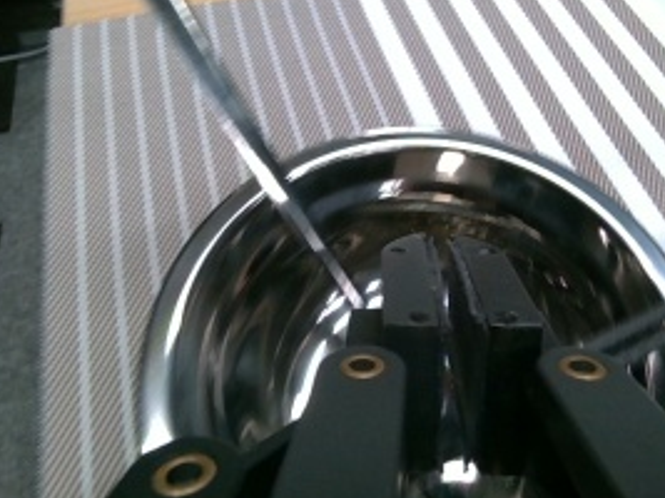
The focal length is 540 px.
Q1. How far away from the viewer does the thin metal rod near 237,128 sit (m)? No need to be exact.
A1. Around 0.15 meters.

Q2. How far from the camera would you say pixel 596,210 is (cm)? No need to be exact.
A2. Around 14 centimeters.

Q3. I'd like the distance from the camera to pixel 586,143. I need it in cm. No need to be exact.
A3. Around 22 centimeters.

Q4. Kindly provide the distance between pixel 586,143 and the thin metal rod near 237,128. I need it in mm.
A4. Around 153 millimeters.

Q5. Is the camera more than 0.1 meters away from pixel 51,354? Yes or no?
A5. Yes.

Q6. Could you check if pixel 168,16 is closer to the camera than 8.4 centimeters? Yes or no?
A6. No.

